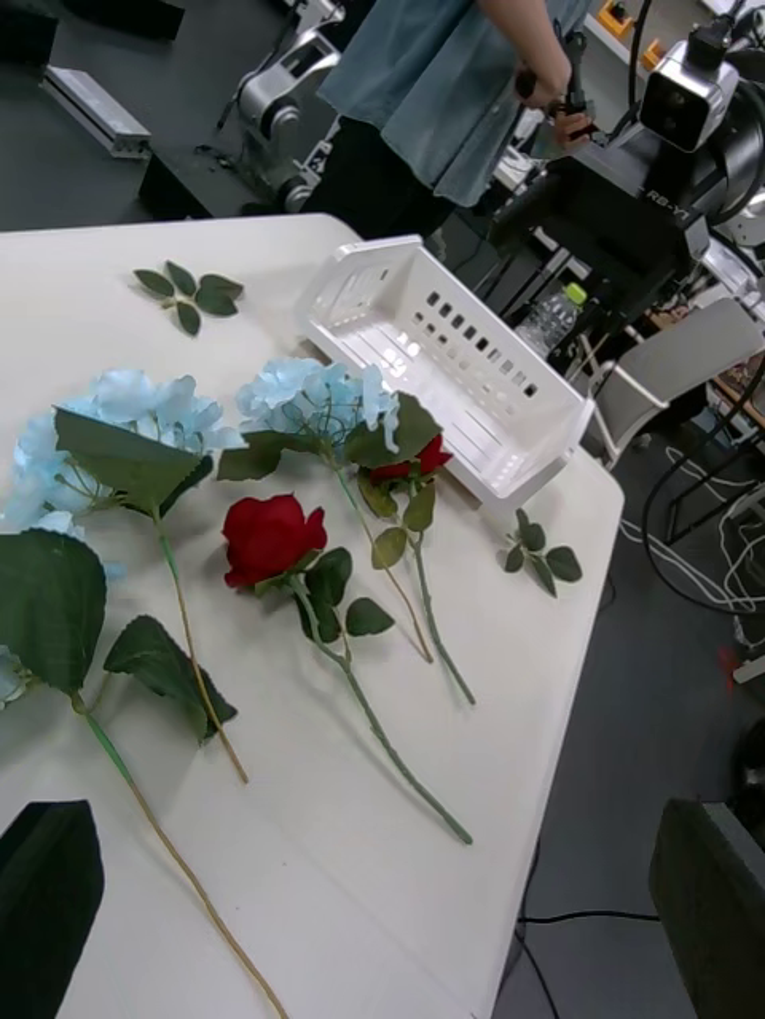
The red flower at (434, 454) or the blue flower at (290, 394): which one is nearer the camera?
The blue flower.

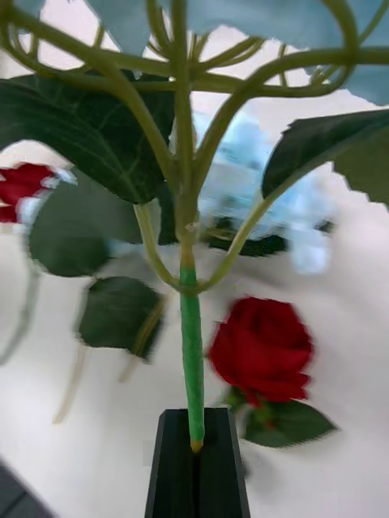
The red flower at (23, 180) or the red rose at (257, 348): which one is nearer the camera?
The red rose.

